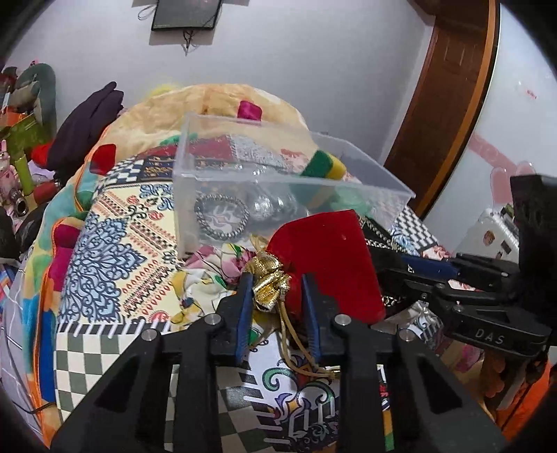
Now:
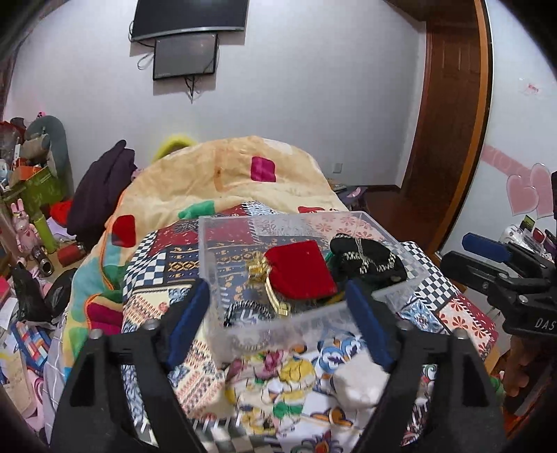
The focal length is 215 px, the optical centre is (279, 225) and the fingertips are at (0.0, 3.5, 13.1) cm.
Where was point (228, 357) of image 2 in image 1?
[194, 245]
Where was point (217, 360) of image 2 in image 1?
[181, 249]
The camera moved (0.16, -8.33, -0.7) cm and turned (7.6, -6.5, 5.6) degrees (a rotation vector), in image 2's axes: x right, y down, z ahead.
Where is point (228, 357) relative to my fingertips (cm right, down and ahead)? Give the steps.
Match in image 1: (194, 245)
Lens distortion: too large to triangulate
Estimated depth ≈ 16.4 cm
Right of the camera ≈ -4.6 cm
Down from the camera ≈ 12.0 cm
From the fingertips = (right, down, depth) − fingertips = (-4.6, 12.0, 16.4) − (0.0, 3.5, 13.1) = (-4.6, 8.5, 3.3) cm
If I closed now, would that point be between the fingertips? no
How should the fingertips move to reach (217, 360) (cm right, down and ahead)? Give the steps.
Match in image 1: (181, 249)
Lens distortion: too large to triangulate
Estimated depth ≈ 16.1 cm
Right of the camera ≈ -5.6 cm
Down from the camera ≈ 12.3 cm
From the fingertips = (right, down, depth) − fingertips = (-5.6, 12.3, 16.1) − (0.0, 3.5, 13.1) = (-5.6, 8.8, 3.0) cm
If I closed now, would that point be between the fingertips? no
